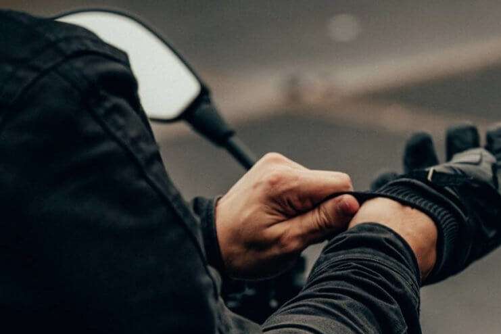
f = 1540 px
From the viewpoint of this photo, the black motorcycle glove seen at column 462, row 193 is 1.60 meters away.
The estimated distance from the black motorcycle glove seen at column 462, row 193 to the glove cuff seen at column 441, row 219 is 0.06 meters.
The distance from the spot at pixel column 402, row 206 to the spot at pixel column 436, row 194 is 0.04 meters.
